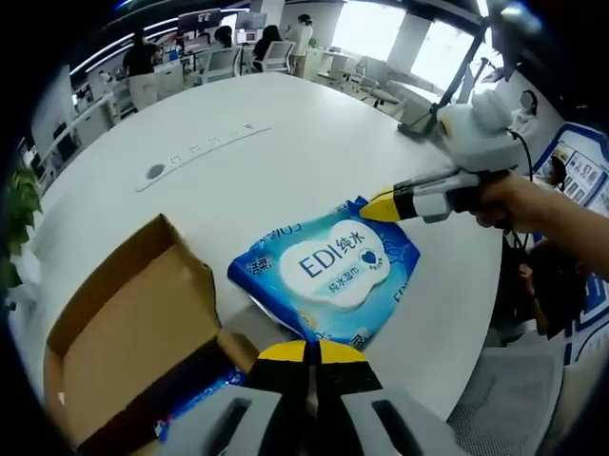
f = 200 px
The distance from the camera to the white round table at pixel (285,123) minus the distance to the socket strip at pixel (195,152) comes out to 0.087 m.
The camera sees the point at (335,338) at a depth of 0.122 m.
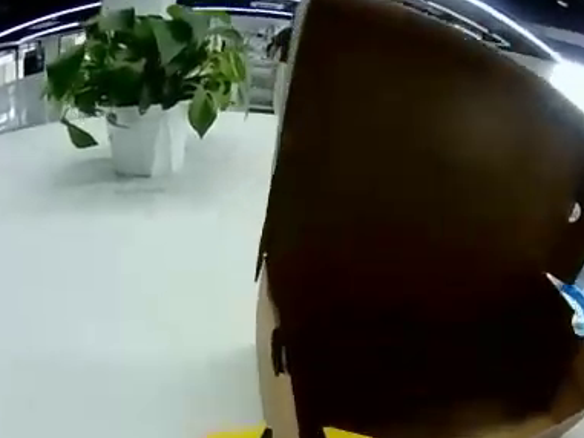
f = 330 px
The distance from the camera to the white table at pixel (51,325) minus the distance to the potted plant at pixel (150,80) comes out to -0.168 m.
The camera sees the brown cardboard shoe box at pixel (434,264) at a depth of 0.232 m.
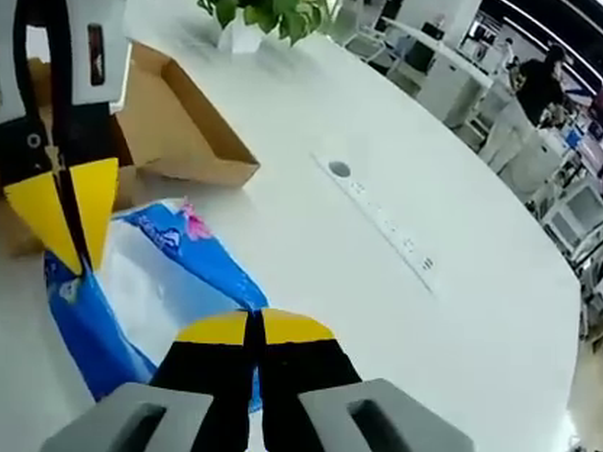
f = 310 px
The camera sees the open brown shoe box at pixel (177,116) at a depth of 0.395 m.
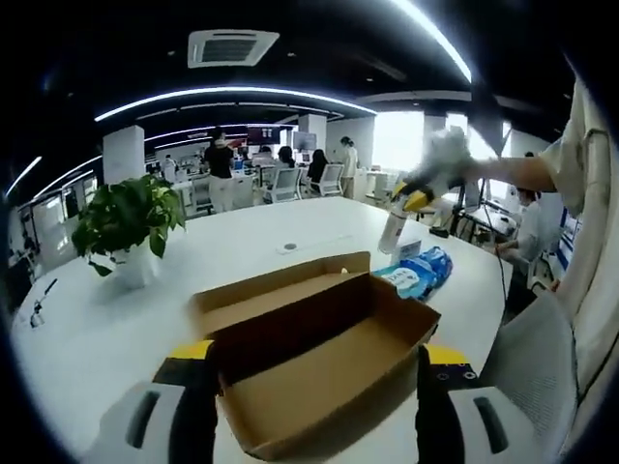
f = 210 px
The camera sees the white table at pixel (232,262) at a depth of 0.546 m.
